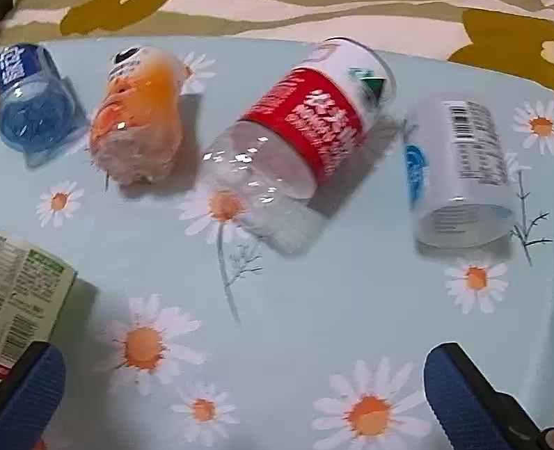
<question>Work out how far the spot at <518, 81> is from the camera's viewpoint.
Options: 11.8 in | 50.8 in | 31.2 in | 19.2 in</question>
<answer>11.8 in</answer>
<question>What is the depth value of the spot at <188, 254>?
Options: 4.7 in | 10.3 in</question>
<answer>10.3 in</answer>
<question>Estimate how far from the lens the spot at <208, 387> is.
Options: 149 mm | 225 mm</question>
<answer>225 mm</answer>
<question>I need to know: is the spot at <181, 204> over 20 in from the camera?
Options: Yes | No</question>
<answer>No</answer>
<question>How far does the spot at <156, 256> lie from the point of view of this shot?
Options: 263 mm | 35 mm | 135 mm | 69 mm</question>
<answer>263 mm</answer>
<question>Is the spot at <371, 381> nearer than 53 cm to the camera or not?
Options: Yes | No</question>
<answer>Yes</answer>
